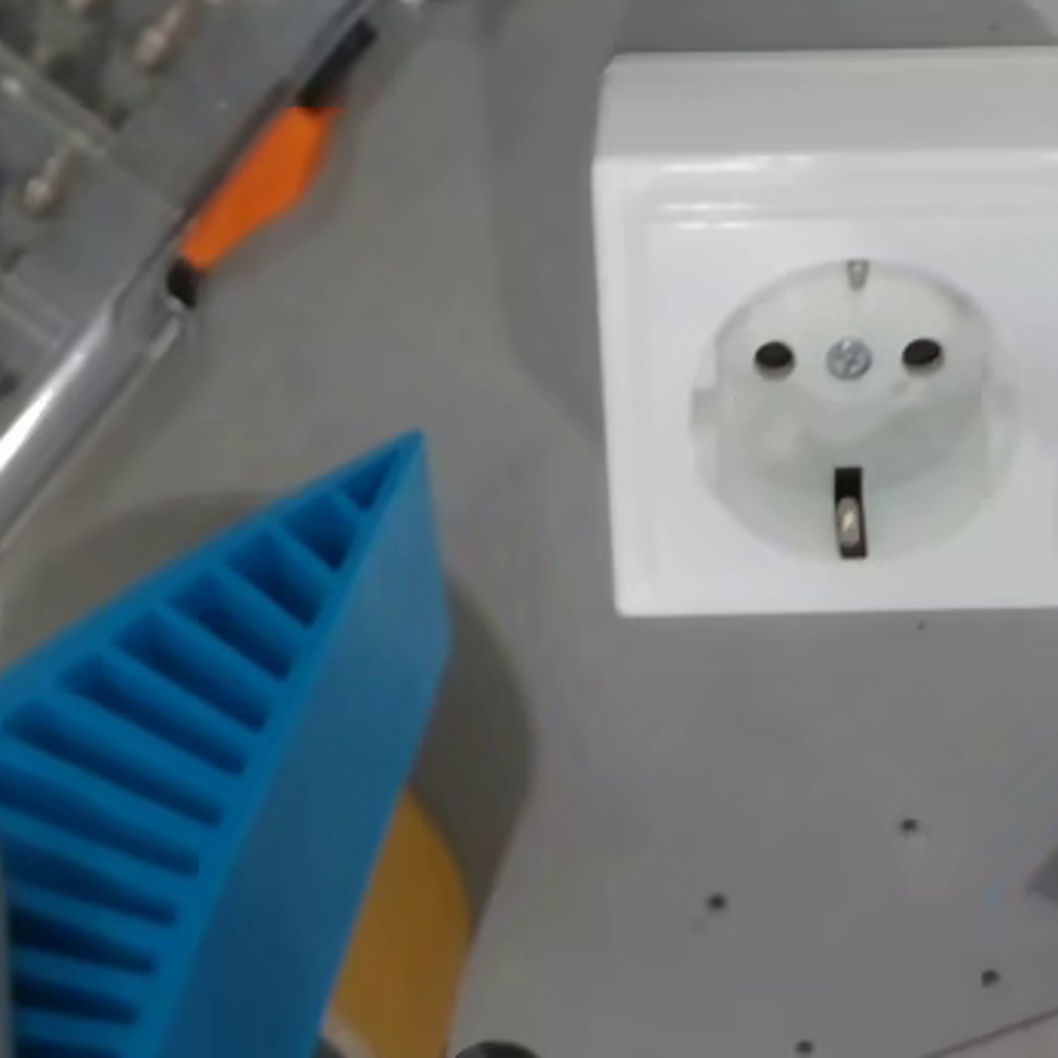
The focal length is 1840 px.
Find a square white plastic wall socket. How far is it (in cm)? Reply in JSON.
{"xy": [857, 243], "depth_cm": 21.4}
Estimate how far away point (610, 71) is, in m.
0.245
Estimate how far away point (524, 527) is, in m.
0.284
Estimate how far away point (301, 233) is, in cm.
26.1
